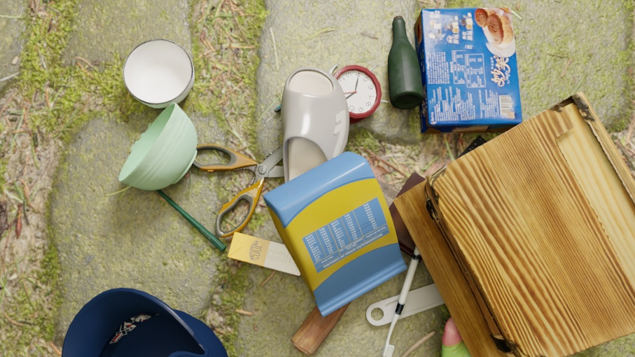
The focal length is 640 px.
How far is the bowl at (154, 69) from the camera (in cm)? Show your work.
Edge pixels: (122, 73), (194, 74)
Physical size ≈ 12.1 cm
Size in pixels = √((194 - 122)² + (74 - 73)²) = 72 px
Depth = focal length · physical size / size in pixels = 640 · 12.1 / 72 = 107.6 cm
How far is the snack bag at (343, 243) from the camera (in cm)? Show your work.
Edge pixels: (309, 170), (370, 289)
Physical size ≈ 20.0 cm
Size in pixels = √((370 - 309)² + (289 - 170)²) = 134 px
Depth = focal length · physical size / size in pixels = 640 · 20.0 / 134 = 95.5 cm
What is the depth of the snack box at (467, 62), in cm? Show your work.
Edge pixels: (467, 7), (467, 131)
Physical size ≈ 21.0 cm
Size in pixels = 131 - 7 = 124 px
Depth = focal length · physical size / size in pixels = 640 · 21.0 / 124 = 108.4 cm
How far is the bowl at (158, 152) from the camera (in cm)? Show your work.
Edge pixels: (183, 111), (123, 184)
Physical size ≈ 15.0 cm
Size in pixels = √((183 - 123)² + (184 - 111)²) = 94 px
Depth = focal length · physical size / size in pixels = 640 · 15.0 / 94 = 102.1 cm
